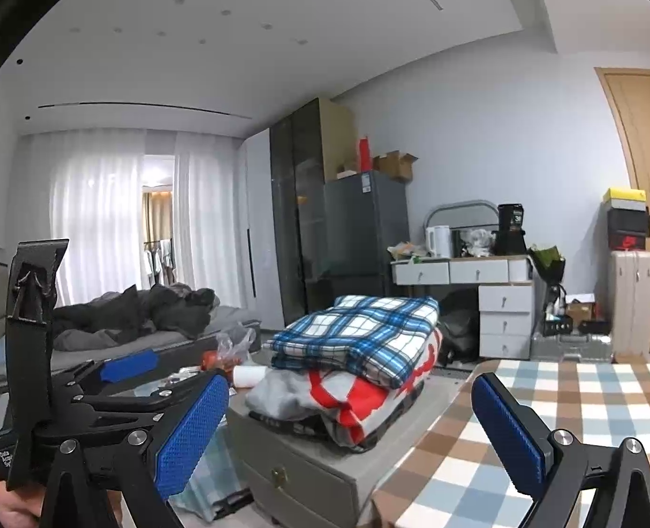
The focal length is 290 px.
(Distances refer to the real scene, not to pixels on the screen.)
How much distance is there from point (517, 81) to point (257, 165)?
2.485 meters

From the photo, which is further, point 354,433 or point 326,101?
point 326,101

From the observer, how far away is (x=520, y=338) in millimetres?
1327

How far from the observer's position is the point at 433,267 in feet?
5.532

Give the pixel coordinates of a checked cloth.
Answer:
(580, 434)

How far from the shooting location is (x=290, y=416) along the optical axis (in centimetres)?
40.3

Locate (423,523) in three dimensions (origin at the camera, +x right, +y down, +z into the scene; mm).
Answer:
(118, 330, 247)

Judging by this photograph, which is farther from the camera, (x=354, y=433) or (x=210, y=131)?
(x=210, y=131)

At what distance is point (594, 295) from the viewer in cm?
126.7

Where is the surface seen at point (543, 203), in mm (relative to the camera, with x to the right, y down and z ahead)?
(1441, -441, 1530)

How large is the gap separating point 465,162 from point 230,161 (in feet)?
7.962

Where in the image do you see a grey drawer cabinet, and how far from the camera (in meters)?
(305, 472), 0.387 meters

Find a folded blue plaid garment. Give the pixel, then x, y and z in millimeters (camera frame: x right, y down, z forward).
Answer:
(362,330), at (55, 98, 424)

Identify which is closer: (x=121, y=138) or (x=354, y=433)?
(x=354, y=433)

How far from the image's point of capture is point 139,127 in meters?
2.357

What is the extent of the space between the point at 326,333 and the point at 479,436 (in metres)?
0.342

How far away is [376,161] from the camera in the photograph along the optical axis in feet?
7.421

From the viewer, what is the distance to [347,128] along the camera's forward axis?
8.270 feet

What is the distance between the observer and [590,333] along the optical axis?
0.926 m

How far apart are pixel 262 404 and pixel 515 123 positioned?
226.2cm
